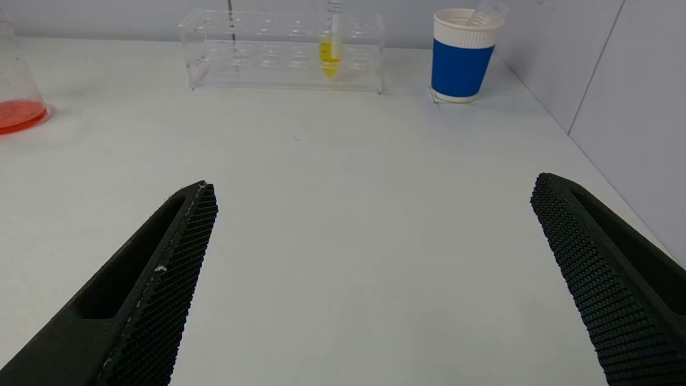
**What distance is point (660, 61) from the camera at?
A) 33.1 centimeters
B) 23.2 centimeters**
A

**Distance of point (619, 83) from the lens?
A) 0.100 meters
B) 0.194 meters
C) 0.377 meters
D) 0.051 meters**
C

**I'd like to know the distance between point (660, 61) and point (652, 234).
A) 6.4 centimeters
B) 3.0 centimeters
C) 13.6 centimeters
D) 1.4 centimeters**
C

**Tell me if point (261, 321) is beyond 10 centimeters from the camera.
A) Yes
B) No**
A

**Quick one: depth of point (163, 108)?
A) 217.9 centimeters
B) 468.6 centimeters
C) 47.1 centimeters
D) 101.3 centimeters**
C

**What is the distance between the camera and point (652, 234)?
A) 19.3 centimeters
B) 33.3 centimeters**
B

